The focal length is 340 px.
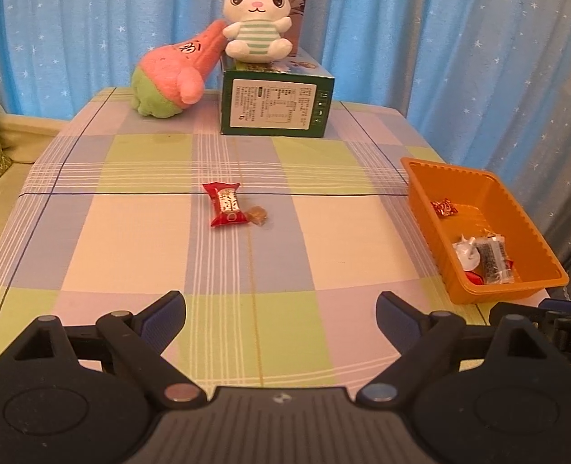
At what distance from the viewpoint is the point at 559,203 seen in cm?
92.9

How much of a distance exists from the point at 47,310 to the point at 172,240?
0.593 feet

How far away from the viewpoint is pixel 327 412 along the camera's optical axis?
5.7 cm

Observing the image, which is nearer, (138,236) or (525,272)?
(138,236)

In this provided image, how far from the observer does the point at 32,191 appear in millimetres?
418

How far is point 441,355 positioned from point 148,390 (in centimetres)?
6.8

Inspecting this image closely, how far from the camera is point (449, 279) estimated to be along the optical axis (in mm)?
395

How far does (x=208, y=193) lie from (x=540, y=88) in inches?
41.81

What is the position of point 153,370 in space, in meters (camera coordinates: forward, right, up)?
(0.068, -0.029, -0.031)

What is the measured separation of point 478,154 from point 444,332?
1.133 m

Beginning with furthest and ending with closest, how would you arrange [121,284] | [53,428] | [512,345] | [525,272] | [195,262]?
[525,272], [195,262], [121,284], [512,345], [53,428]

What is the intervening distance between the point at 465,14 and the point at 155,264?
3.231 feet

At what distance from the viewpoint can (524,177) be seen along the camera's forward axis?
100.9cm

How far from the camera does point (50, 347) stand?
76 millimetres

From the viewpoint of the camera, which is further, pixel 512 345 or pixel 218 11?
pixel 218 11

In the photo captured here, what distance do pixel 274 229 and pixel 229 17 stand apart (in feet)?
1.332

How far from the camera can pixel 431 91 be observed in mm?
897

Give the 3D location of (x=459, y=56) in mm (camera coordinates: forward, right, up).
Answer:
(798, 516, 507)

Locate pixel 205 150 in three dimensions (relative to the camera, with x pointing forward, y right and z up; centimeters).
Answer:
(56.2, -13.8, 14.0)

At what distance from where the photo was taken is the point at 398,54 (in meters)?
0.786

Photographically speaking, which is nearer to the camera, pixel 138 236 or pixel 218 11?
pixel 138 236

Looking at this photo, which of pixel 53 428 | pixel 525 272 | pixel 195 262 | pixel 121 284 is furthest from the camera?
pixel 525 272

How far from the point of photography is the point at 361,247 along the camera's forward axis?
1.485ft
